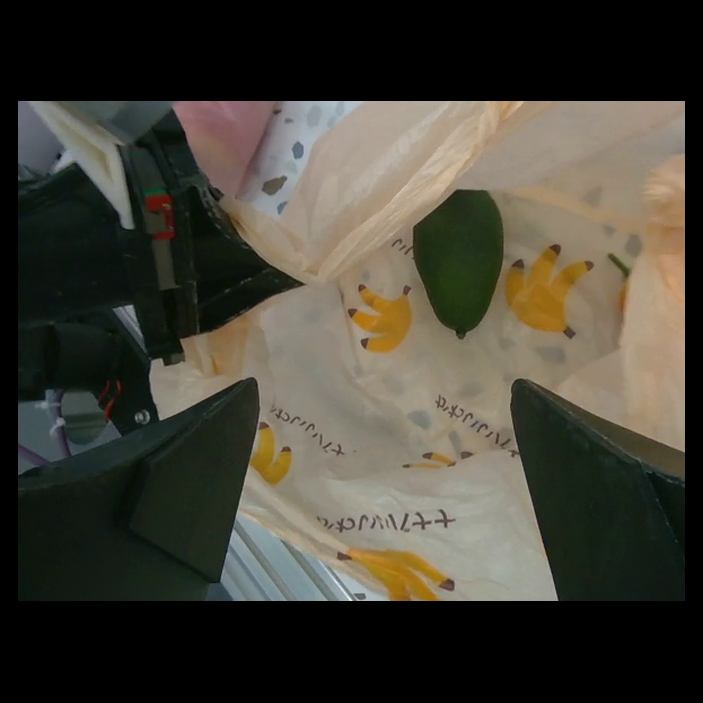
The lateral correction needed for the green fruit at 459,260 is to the right.
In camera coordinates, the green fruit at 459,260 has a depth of 11.1 inches.
